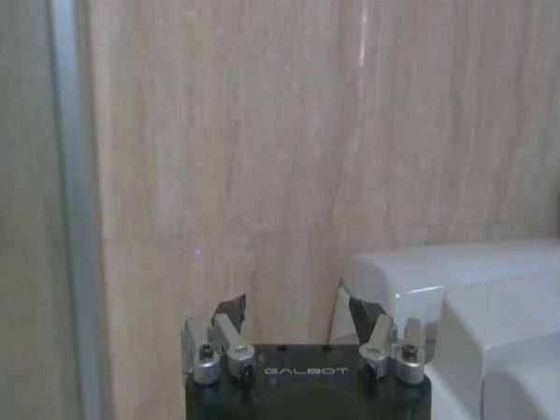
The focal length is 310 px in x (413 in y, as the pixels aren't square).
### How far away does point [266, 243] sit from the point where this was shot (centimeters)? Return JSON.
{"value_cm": 49.7}

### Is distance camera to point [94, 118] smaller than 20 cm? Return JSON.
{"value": false}

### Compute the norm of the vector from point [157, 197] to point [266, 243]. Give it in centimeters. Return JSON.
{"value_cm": 17.3}

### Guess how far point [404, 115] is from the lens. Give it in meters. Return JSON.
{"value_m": 0.538}

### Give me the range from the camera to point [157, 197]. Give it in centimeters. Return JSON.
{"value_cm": 44.3}

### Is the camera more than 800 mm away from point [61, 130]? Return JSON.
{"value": false}

